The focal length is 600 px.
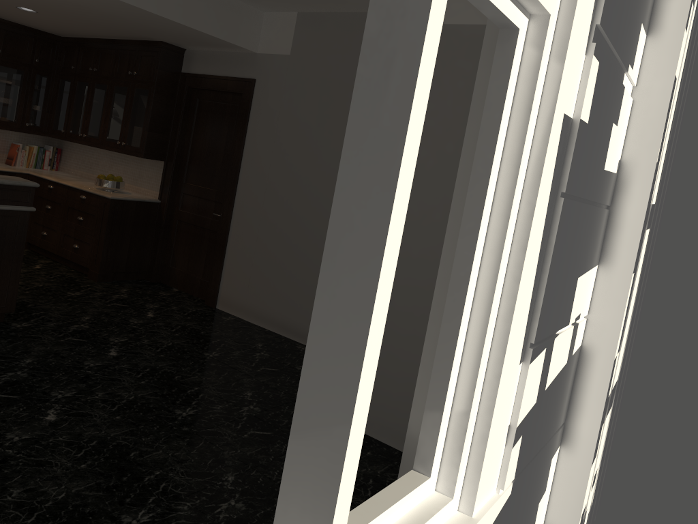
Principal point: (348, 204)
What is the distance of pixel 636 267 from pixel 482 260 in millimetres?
1426

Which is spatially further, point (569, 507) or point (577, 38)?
point (569, 507)

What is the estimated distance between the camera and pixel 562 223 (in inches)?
83.0

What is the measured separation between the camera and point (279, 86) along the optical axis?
228 inches

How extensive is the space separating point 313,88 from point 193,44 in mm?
1540

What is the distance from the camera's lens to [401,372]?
3684mm

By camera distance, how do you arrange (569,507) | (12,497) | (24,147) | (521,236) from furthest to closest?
1. (24,147)
2. (569,507)
3. (12,497)
4. (521,236)

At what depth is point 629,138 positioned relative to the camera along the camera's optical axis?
2.86 metres

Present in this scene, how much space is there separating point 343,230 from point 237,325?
4580 mm

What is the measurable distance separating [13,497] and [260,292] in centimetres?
329

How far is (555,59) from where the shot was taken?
1.88 meters

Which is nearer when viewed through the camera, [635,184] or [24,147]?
[635,184]

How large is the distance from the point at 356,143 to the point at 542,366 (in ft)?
4.62

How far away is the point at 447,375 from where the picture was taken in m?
1.88

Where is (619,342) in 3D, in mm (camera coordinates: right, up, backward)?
(1295, -660, -2884)

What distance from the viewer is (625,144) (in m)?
2.86

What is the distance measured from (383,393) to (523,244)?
7.04 ft

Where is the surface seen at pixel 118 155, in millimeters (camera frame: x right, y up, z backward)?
(-2755, 587, -7187)

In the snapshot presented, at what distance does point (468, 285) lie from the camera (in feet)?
6.08

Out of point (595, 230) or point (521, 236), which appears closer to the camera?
point (521, 236)

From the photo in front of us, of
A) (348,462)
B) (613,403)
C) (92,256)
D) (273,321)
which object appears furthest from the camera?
(92,256)

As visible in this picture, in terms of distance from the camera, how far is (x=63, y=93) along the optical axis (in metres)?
7.41

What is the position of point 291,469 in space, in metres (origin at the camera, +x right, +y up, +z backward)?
(-0.13, -0.59, -1.35)
